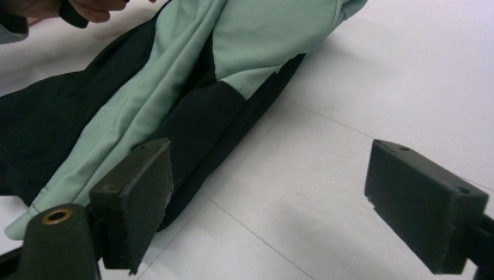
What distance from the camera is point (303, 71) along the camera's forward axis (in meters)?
0.221

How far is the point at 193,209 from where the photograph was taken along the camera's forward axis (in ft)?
0.533

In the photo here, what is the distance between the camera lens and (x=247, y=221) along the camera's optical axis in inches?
6.10

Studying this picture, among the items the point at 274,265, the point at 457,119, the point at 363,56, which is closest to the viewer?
the point at 274,265

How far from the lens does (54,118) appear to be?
0.213m

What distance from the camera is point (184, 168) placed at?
159 millimetres

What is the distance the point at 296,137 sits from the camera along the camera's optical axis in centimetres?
18.5

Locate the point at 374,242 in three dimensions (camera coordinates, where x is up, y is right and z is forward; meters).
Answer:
(-0.055, 0.069, 0.140)

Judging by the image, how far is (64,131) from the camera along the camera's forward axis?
20.4 cm

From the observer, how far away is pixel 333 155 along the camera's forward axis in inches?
6.83

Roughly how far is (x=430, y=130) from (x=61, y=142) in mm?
268

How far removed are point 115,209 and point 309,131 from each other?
0.146 metres

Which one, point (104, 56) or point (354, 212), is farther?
point (104, 56)

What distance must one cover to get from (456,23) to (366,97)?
0.126 meters

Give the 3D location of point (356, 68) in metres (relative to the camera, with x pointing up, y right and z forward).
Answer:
(0.059, 0.091, 0.216)

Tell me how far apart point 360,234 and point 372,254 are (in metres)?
0.011

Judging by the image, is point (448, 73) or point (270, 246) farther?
point (448, 73)

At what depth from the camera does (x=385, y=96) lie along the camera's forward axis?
0.197 metres

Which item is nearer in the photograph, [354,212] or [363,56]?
[354,212]

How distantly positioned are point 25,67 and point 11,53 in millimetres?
41

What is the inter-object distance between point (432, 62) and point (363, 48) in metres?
0.054

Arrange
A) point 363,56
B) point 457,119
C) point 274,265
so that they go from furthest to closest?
point 363,56 > point 457,119 > point 274,265

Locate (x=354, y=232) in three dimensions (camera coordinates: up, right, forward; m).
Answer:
(-0.051, 0.059, 0.143)
